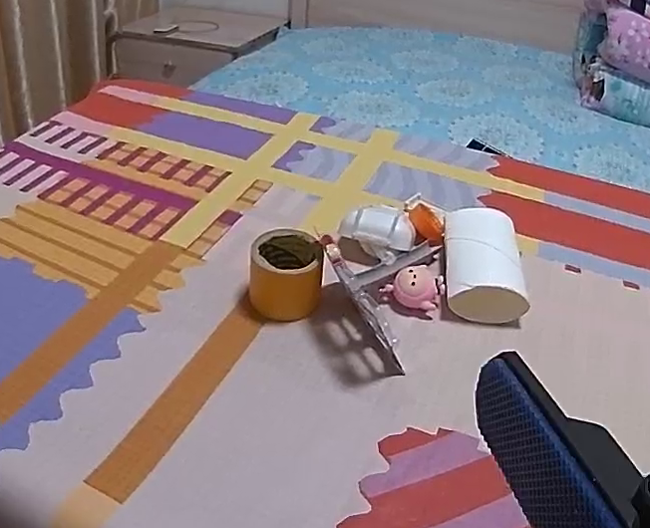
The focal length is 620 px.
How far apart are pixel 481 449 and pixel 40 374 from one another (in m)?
0.257

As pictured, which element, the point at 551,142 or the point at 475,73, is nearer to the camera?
the point at 551,142

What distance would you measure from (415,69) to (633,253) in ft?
4.352

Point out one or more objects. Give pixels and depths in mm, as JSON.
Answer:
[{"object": "orange scrap", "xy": [426, 222], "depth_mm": 463}]

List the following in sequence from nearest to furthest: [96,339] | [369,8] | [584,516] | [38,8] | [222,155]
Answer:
[584,516]
[96,339]
[222,155]
[38,8]
[369,8]

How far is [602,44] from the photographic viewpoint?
1.525 meters

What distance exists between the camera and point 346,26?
2102mm

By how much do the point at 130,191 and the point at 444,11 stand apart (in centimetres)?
176.5

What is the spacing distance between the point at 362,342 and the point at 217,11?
2142 millimetres

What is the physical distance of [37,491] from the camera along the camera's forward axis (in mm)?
271

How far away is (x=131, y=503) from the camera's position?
27.6 cm

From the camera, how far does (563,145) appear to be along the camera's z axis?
4.304 feet

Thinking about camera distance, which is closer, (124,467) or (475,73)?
(124,467)

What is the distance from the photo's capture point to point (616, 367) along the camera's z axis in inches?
14.67

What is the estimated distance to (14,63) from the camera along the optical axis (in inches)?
63.49

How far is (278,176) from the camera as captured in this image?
21.15 inches

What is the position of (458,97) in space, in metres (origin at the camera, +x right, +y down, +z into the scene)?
(0.345, -0.415, 1.494)

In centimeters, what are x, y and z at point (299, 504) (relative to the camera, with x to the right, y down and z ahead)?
(-1.0, 11.9, 28.7)
